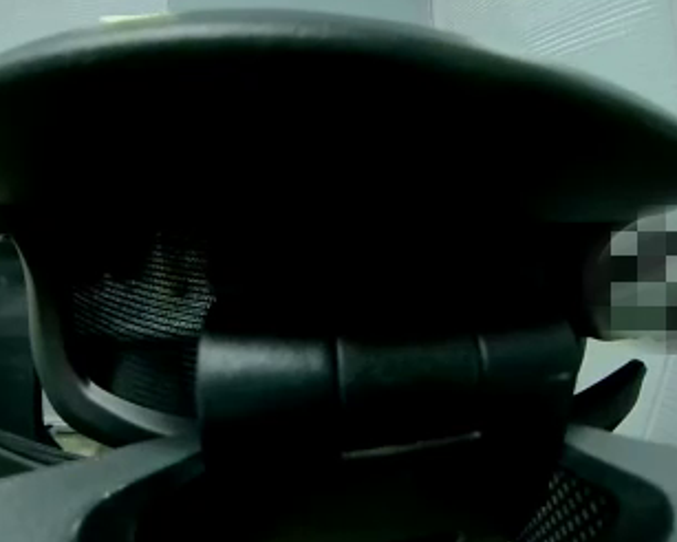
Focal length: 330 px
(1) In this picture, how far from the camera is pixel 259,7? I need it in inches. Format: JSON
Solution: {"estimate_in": 52.6}
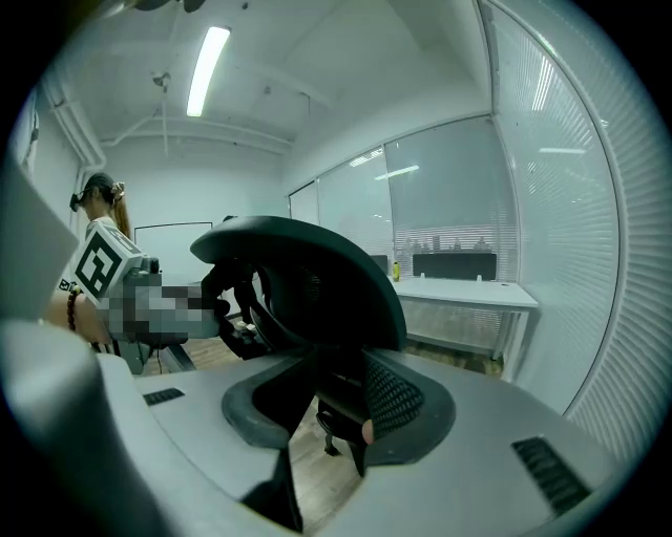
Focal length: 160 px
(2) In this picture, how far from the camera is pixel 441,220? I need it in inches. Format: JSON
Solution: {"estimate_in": 58.0}
